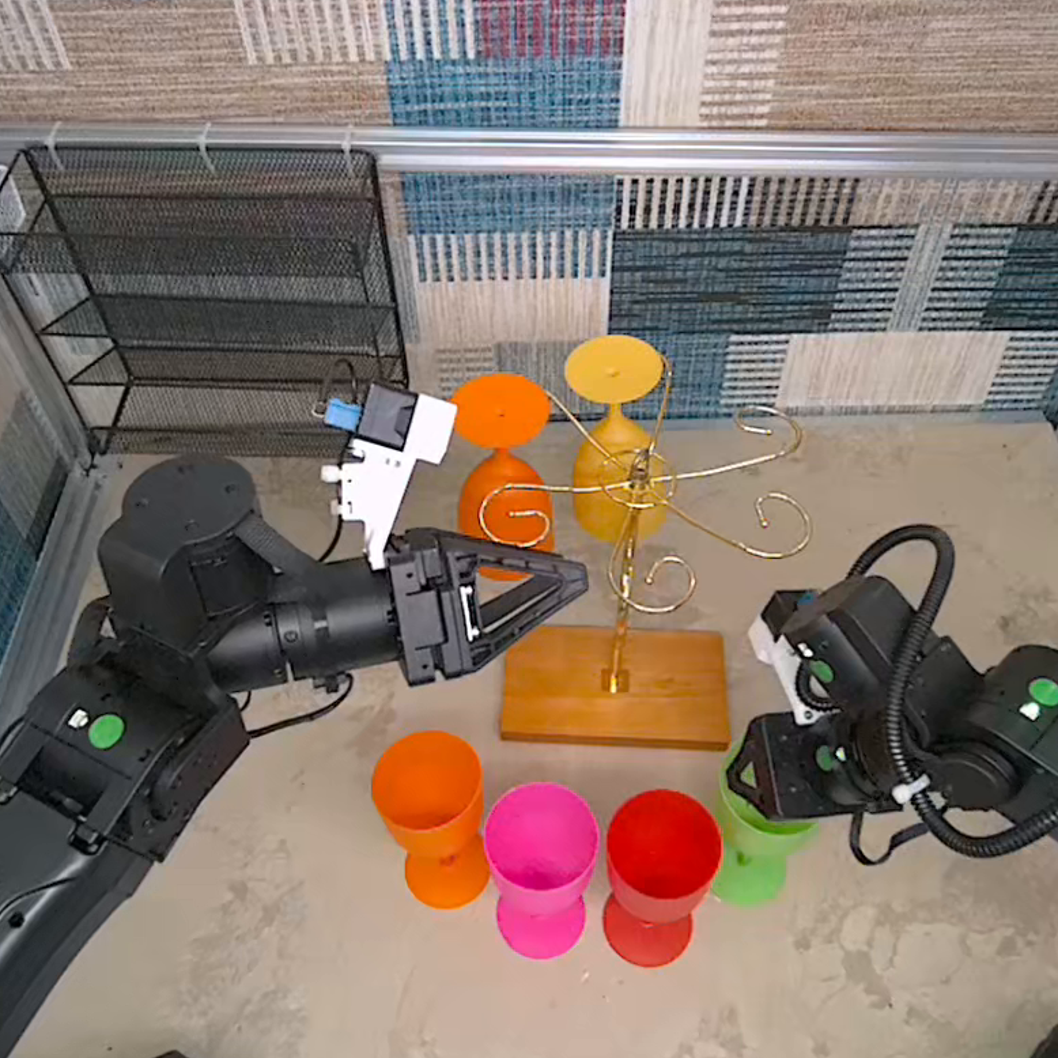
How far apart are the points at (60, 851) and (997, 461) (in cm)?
109.4
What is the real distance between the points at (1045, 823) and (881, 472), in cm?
77.4
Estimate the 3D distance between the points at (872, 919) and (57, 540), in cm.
95.3
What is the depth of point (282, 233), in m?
1.07
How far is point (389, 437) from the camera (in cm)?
51.3
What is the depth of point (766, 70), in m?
0.94
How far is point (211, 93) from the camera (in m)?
0.94
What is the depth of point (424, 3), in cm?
88.3
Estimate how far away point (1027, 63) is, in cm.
93.8
